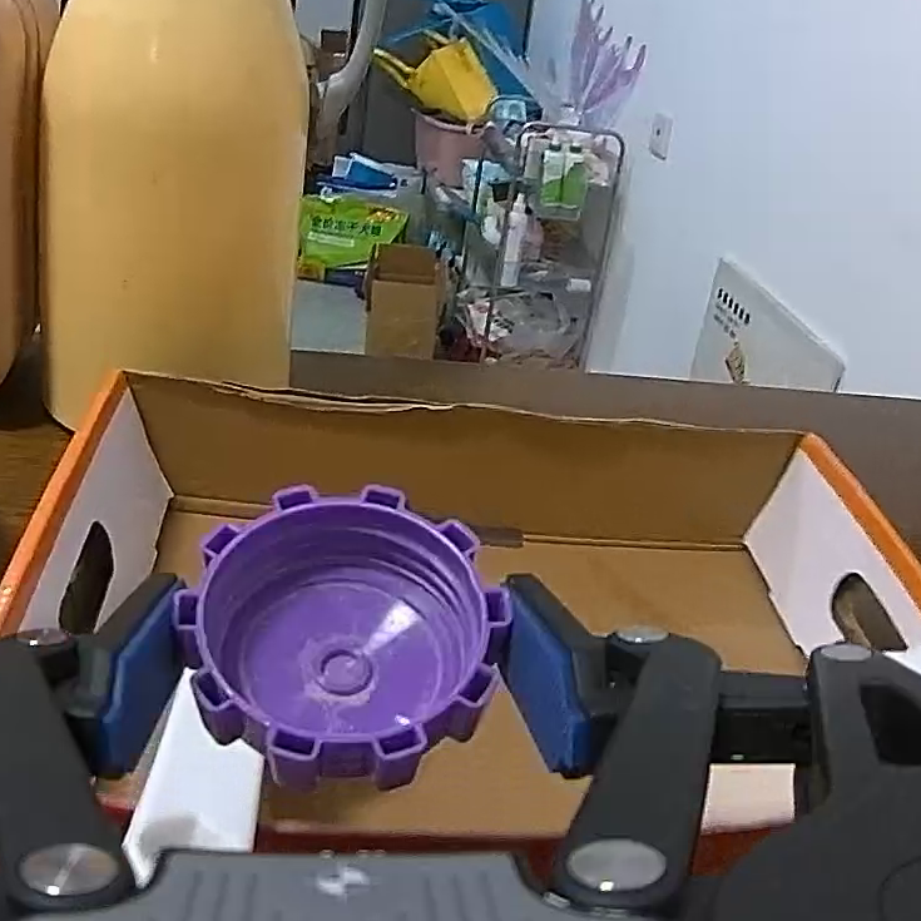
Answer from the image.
Side to side, the width of the purple cap at 338,629 is about 0.049 meters.
The camera is separated from the purple cap at 338,629 by 0.151 meters.
